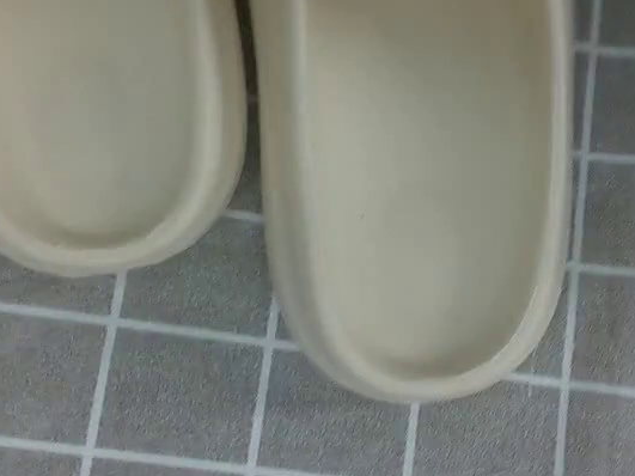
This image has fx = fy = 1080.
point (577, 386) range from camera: 340 millimetres
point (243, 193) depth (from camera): 348 millimetres
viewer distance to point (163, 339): 337 millimetres
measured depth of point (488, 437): 336 millimetres
